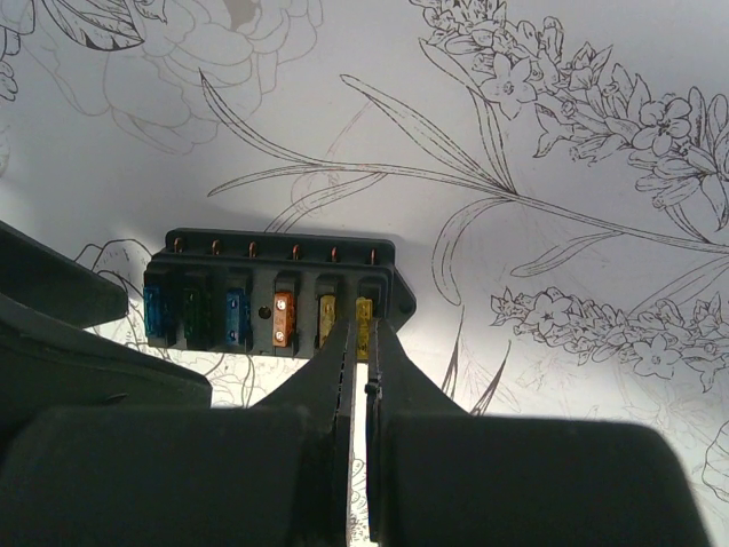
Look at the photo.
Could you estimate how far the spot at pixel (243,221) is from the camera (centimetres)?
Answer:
The estimated depth of the spot at pixel (243,221) from the camera is 18.9 cm.
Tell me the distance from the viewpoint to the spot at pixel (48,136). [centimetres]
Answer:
From the lens, the spot at pixel (48,136) is about 18.5 cm away.
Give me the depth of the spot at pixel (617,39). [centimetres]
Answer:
Relative to the camera, the spot at pixel (617,39) sits at a depth of 16.5 cm.
